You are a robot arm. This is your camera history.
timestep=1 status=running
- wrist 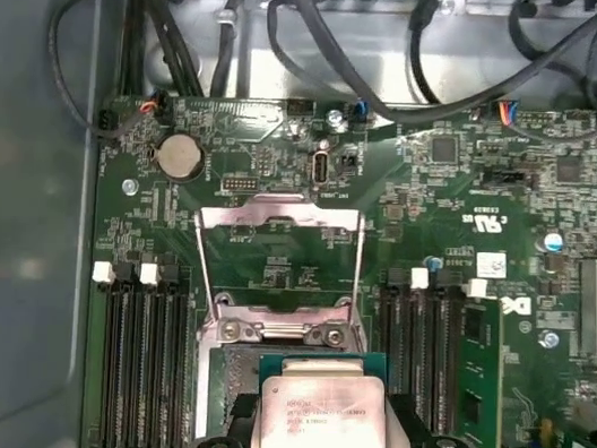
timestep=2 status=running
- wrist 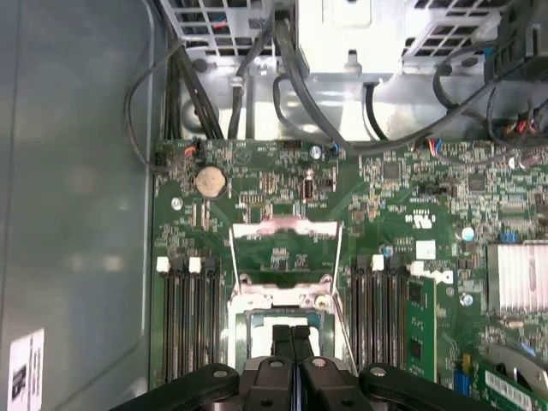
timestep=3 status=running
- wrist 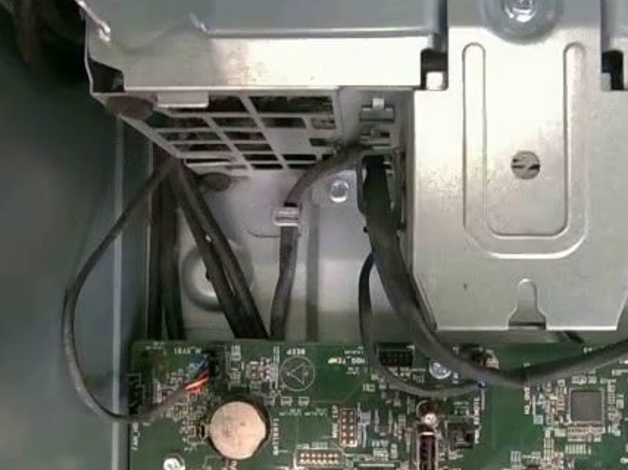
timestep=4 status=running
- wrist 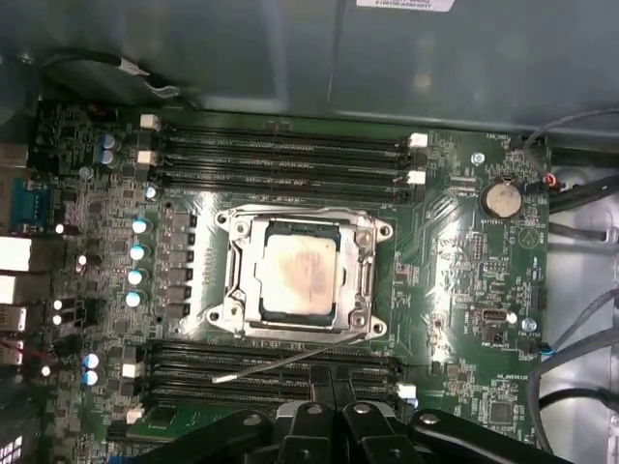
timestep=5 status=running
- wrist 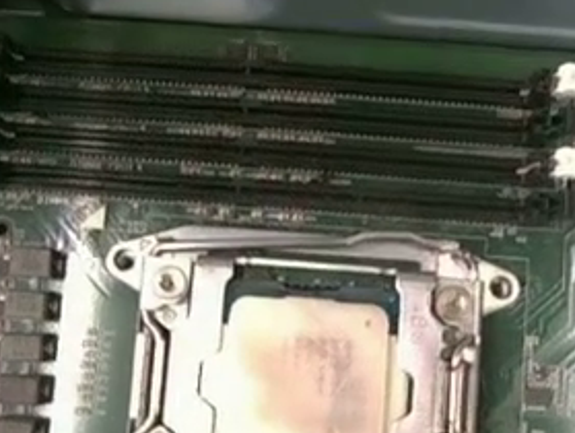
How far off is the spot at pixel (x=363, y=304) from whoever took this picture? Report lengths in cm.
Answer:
Approx. 20 centimeters.
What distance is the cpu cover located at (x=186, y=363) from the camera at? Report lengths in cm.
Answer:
Approx. 19 centimeters.
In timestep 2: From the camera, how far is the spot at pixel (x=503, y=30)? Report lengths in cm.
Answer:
Approx. 18 centimeters.
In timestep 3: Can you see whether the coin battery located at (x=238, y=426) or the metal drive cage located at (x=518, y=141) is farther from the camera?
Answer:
The coin battery.
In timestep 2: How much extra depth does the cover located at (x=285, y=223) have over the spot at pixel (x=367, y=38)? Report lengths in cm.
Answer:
Approx. 8 centimeters.
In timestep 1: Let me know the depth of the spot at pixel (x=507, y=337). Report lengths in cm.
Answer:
Approx. 20 centimeters.
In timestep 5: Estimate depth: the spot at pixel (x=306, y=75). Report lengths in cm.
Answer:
Approx. 21 centimeters.
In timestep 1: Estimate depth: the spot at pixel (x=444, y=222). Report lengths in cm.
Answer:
Approx. 21 centimeters.
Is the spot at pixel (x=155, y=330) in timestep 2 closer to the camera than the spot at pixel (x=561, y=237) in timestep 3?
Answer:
No.
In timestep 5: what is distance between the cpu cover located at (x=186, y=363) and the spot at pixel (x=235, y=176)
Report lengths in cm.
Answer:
Approx. 5 centimeters.
